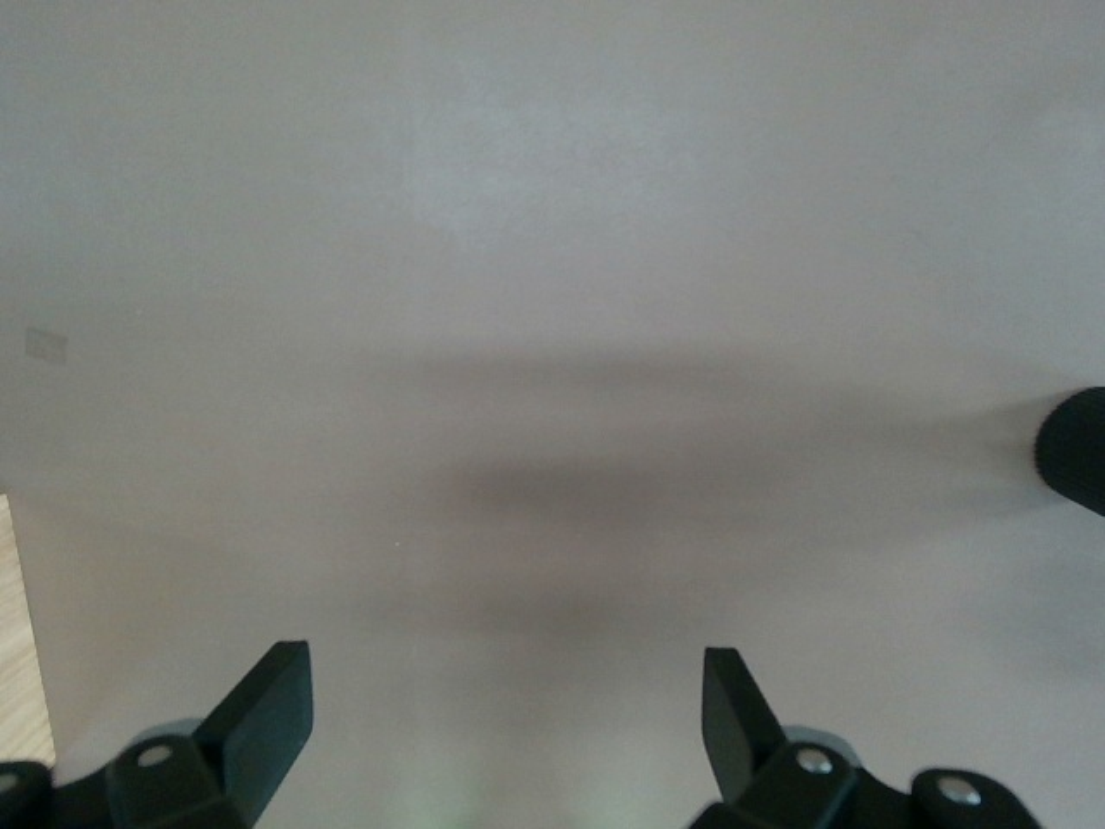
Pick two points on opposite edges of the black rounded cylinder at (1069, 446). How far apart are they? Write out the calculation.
Physical span ~ 7.7 cm
Edges: (1069, 398), (1069, 498)
Span in pixels = 498 - 398 = 100 px
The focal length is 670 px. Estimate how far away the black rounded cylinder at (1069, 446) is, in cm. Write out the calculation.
Depth = focal length * physical span / span in pixels = 670 * 7.7 / 100 = 51.6 cm
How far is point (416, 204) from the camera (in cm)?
47.3
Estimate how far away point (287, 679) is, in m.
0.136
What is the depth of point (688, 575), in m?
0.549
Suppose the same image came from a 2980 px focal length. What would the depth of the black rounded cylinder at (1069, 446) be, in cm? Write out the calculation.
Depth = focal length * physical span / span in pixels = 2980 * 7.7 / 100 = 229.5 cm
